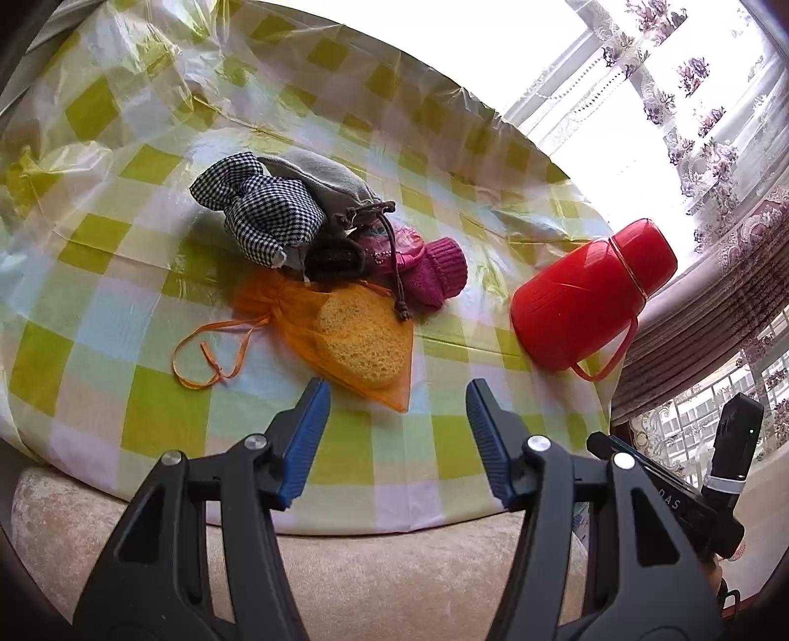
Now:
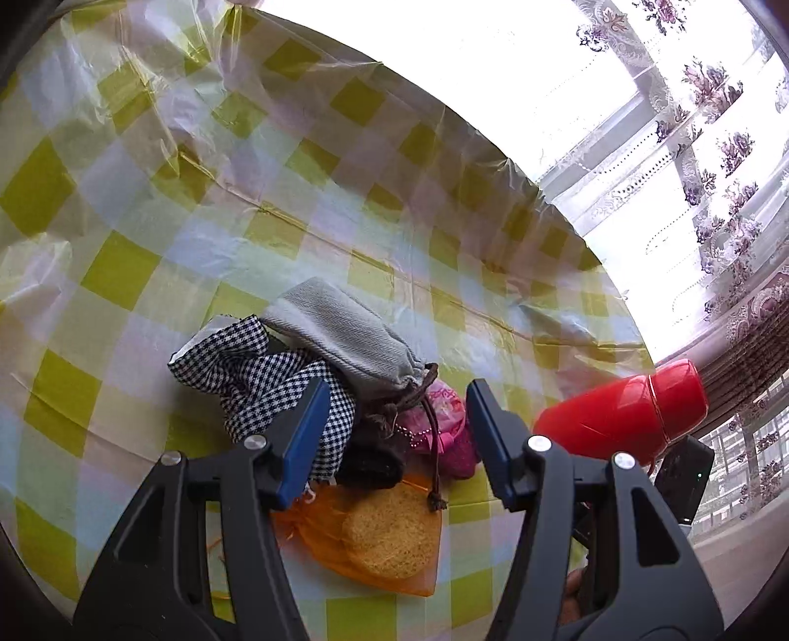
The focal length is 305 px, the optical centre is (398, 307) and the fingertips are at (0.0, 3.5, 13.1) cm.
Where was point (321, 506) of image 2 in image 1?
[294, 291]
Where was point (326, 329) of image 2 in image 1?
[303, 168]
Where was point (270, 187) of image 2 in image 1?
[264, 116]
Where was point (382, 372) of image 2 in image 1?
[344, 187]
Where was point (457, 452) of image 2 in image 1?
[420, 275]
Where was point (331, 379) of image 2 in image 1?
[305, 191]
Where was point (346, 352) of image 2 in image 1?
[317, 177]
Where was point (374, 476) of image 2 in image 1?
[339, 269]
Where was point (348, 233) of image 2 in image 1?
[327, 146]
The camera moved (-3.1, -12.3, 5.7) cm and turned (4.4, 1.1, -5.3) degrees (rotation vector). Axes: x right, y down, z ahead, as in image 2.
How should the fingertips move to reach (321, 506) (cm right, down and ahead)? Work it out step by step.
Match in image 1: (294, 291)
Lens distortion: too large to triangulate
Depth by eye ~ 15.1 cm
Right of the camera ~ -4.7 cm
Down from the camera ~ 12.0 cm
From the fingertips = (right, down, depth) - fingertips = (-4.7, 12.0, 15.1) - (0.0, 3.5, 13.1) = (-4.7, 8.5, 2.0) cm
Between the fingers? no
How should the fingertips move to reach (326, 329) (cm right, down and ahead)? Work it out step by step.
Match in image 1: (303, 168)
Lens distortion: too large to triangulate
Depth by eye ~ 18.2 cm
Right of the camera = (x - centre x) * depth / focal length = (326 - 398) * 18.2 / 305 = -4.3 cm
Down from the camera = (y - centre y) * depth / focal length = (329 - 307) * 18.2 / 305 = 1.3 cm
From the fingertips = (right, down, depth) - fingertips = (-4.3, 1.3, 18.2) - (0.0, 3.5, 13.1) = (-4.3, -2.2, 5.1) cm
Between the fingers? no
